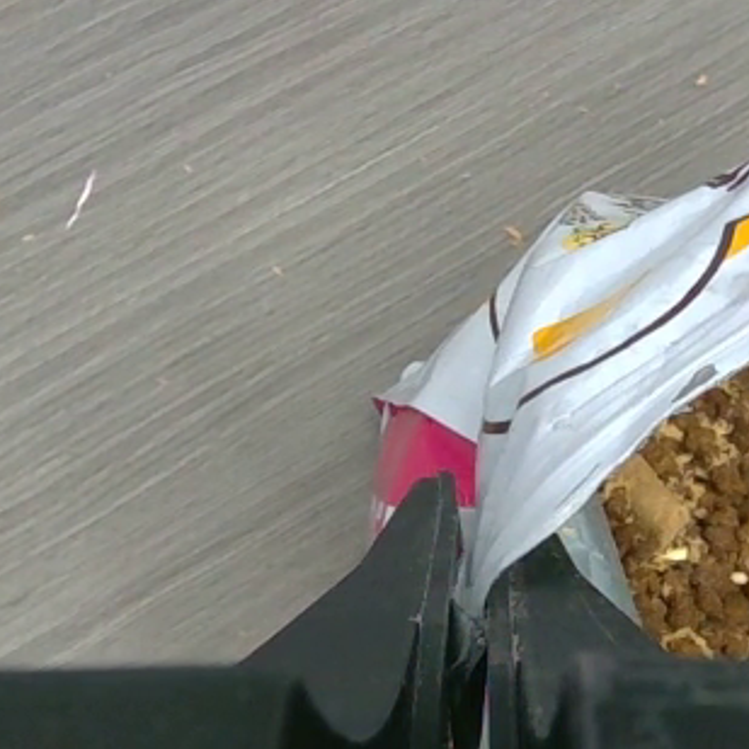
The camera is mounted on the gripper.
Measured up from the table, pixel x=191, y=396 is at 0.0 cm.
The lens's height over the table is 38.3 cm.
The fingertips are 23.4 cm off the table.
